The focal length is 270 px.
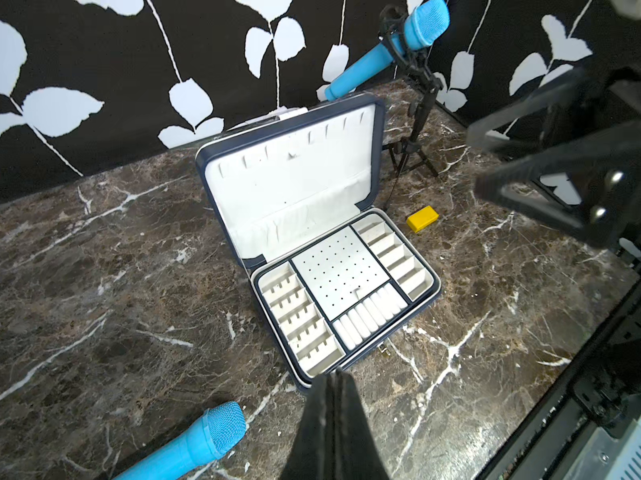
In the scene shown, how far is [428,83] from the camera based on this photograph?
0.412 metres

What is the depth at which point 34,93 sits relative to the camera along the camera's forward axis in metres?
0.438

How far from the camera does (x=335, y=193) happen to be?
40.7 centimetres

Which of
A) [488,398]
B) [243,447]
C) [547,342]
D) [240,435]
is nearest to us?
[240,435]

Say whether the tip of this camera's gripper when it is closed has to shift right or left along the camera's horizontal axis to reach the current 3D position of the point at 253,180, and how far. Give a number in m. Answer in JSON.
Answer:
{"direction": "left", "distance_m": 0.083}

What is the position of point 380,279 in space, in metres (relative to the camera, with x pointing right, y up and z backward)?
(0.086, -0.052, -0.378)

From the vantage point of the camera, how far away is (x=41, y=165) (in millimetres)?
510

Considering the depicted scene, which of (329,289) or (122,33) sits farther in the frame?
(122,33)

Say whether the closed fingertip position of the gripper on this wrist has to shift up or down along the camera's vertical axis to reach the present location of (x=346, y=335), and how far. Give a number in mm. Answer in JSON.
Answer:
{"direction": "down", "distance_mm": 63}

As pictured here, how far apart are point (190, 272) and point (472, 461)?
467mm

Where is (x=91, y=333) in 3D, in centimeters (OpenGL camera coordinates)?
(-31.6, -12.1, -39.5)

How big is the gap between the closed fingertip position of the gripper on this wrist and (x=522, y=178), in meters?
0.148

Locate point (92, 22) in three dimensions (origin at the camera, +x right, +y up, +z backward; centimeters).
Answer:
(-34.0, 30.6, -41.2)

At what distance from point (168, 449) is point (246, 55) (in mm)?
615

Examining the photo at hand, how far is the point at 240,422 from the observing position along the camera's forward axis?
320mm

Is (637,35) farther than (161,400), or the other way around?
(637,35)

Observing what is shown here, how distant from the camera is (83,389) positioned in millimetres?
361

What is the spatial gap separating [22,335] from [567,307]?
32.74 inches

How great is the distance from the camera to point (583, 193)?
14.2cm

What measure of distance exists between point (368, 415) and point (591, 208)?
0.330 metres

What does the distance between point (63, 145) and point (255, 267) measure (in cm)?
43.8

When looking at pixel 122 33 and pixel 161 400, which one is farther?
pixel 122 33

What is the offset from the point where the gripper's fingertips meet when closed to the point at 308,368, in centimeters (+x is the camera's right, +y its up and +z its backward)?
(-1.8, -9.2, -22.4)

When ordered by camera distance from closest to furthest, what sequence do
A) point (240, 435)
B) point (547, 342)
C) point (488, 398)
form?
1. point (240, 435)
2. point (488, 398)
3. point (547, 342)

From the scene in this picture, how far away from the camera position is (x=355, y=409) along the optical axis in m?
0.075

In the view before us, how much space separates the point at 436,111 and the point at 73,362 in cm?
87.1

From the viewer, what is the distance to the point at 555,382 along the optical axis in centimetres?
39.3
